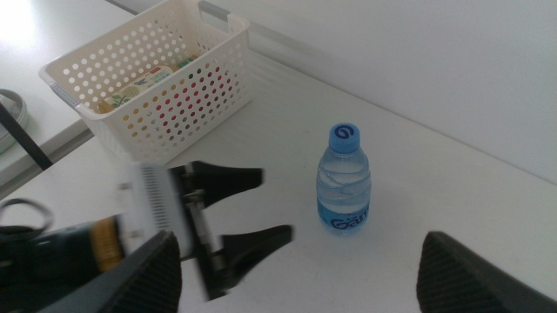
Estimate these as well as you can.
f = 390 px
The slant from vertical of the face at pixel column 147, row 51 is 5°.
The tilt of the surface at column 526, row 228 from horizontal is 0°.
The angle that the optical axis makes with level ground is 50°.
